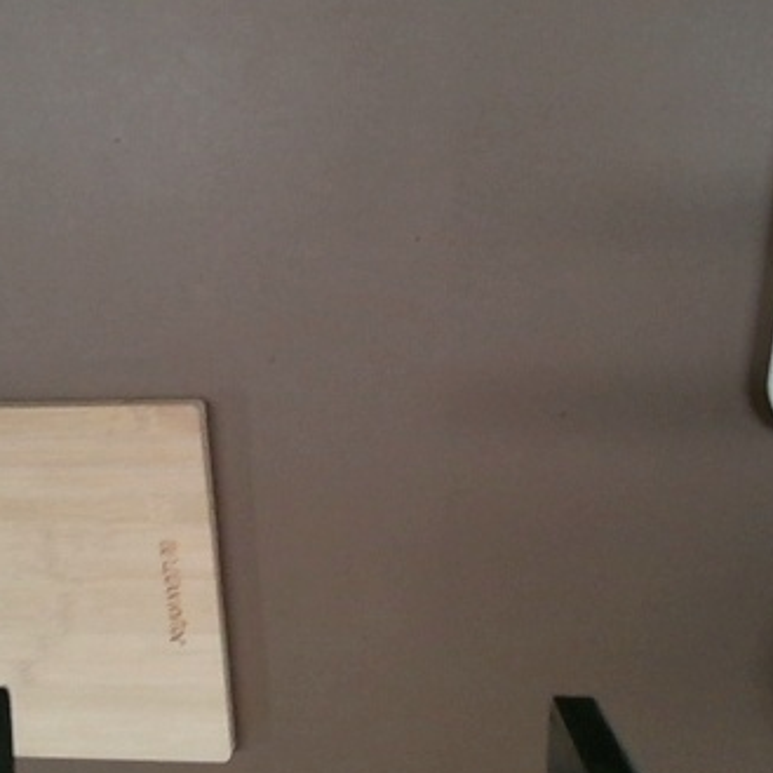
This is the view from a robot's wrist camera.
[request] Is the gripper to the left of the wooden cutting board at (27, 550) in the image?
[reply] No
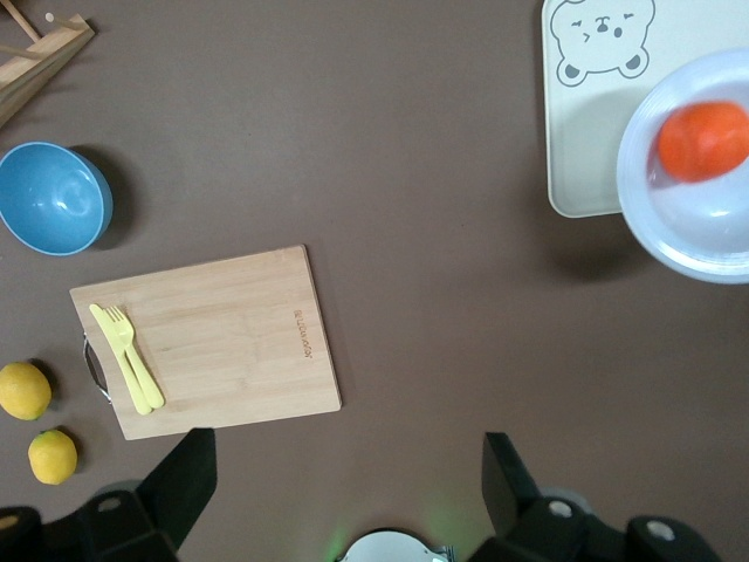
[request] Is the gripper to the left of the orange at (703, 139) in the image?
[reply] Yes
